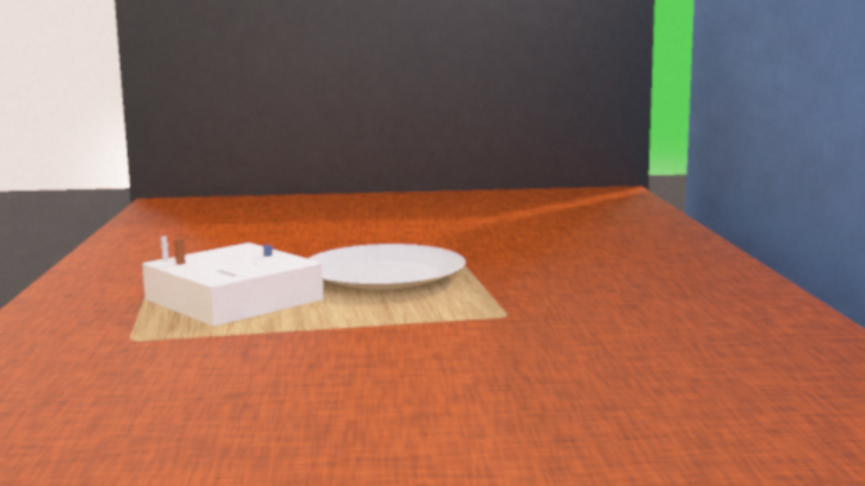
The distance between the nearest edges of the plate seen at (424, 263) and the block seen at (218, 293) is 0.012 m.
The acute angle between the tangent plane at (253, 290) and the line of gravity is 0°.
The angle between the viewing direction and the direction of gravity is 77°.
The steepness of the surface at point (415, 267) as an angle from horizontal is 2°.
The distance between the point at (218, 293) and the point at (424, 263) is 0.286 m.
